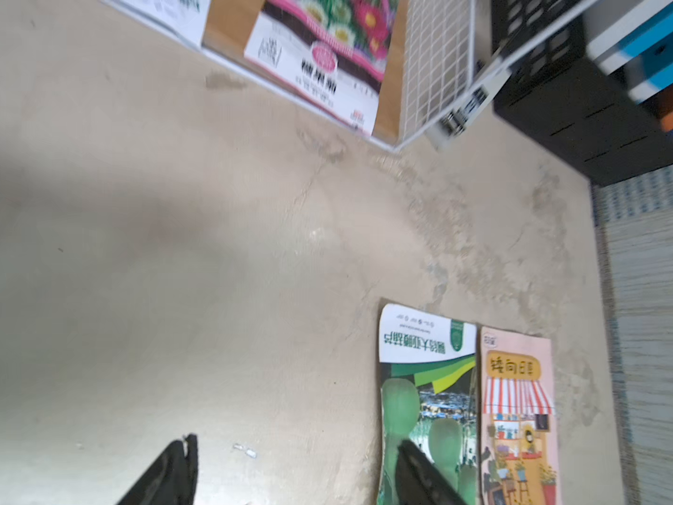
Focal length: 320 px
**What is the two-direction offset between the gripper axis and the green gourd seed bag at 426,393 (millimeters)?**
You'd move 106 mm right and 106 mm down.

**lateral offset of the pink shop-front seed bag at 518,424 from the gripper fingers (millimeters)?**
I'd say 213 mm right.

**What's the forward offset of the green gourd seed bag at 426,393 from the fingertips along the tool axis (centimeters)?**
It's 12.6 cm.

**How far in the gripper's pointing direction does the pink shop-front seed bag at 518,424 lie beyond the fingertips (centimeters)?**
Still 14.6 cm.

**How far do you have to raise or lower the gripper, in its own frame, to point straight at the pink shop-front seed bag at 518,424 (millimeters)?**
Shift 165 mm down.

